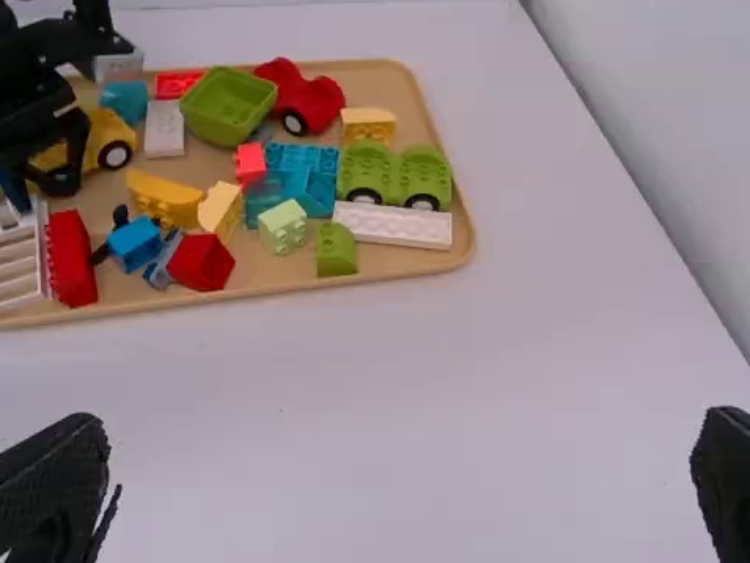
The forward offset of the yellow block at 167,200 from the gripper's fingertips along the gripper's pointing direction is 34.7cm.
Horizontally, the yellow block at 167,200 is offset from the gripper to the left.
